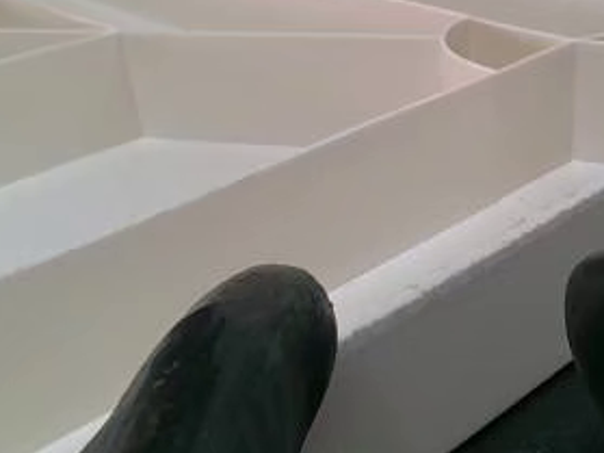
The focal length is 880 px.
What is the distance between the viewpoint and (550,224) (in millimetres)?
129

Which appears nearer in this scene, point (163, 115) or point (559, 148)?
point (559, 148)

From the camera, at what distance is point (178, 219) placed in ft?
0.482

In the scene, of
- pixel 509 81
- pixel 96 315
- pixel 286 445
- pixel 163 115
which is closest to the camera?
pixel 286 445

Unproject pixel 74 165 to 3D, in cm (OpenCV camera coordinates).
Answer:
(-6.6, -1.8, 25.6)

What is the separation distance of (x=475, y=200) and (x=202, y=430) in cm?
13.6

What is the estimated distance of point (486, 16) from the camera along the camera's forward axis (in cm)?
25.5

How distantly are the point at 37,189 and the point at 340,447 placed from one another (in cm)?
15.4

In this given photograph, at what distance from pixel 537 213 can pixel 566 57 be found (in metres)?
0.085

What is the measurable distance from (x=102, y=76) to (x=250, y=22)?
6.6 cm

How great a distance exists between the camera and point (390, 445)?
12.4 centimetres

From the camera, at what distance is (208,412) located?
7.0cm

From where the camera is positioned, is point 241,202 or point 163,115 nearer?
point 241,202

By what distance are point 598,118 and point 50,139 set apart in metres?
0.150

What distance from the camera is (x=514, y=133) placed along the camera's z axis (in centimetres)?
19.7

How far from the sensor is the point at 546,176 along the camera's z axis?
0.207 meters

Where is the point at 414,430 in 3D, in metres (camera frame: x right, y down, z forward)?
(0.017, 0.030, 0.127)

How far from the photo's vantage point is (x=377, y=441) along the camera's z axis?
122 mm

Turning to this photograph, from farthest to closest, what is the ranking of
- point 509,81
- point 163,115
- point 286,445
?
point 163,115 > point 509,81 > point 286,445

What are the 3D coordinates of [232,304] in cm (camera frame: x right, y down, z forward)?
(-0.7, 0.8, 9.0)

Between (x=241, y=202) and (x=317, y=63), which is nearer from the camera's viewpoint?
(x=241, y=202)

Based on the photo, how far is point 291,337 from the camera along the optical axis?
0.287 feet

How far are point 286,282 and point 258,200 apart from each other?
0.057 m
